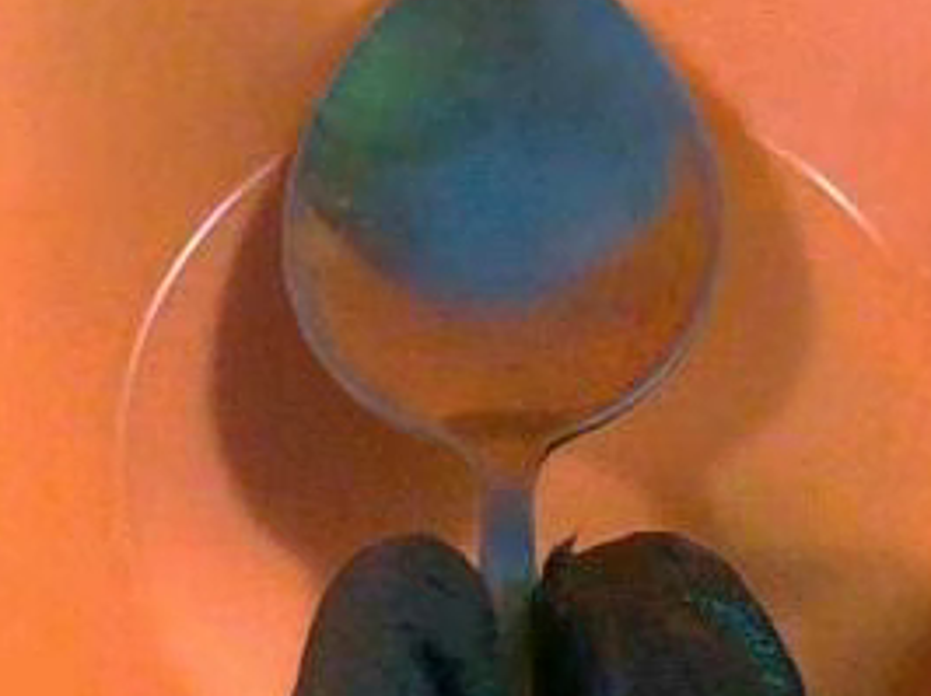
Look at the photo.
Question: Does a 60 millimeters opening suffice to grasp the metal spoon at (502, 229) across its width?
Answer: yes

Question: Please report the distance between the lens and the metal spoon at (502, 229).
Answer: Somewhere near 0.130 meters.

